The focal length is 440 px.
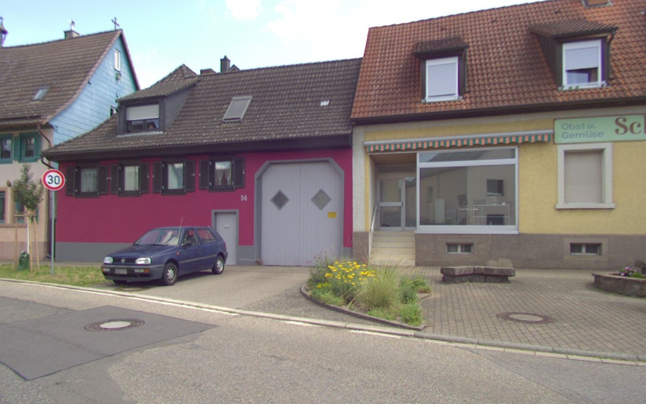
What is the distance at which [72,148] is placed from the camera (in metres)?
17.3

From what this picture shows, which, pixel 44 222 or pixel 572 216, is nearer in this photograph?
pixel 572 216

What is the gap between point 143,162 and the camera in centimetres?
1691

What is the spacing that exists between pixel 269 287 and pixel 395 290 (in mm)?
3720

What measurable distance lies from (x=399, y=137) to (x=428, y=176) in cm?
423

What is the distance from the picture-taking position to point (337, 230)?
15.2 meters

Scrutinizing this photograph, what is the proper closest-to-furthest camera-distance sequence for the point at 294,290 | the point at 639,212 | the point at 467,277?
the point at 294,290 → the point at 467,277 → the point at 639,212

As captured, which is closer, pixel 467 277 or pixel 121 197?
pixel 467 277

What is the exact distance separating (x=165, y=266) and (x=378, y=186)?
9.25 metres

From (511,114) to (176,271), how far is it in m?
10.8

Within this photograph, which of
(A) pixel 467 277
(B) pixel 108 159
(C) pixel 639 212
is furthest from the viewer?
(B) pixel 108 159

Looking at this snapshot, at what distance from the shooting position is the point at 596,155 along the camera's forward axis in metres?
13.5

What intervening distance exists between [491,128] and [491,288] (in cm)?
616

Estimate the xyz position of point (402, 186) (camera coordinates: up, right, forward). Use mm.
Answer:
(600, 3256, 18586)

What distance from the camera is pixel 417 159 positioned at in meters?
14.4

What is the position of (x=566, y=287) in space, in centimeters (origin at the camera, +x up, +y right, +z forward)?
(-178, 516, 982)

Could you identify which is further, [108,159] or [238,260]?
[108,159]

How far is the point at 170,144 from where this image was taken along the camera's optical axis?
15806mm

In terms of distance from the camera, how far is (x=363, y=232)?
14700 mm

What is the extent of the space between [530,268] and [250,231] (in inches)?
356

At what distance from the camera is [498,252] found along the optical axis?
13.7 m

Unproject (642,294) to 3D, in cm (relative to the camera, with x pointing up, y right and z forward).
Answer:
(-168, 592, 869)

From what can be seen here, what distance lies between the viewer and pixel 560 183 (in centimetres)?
1350
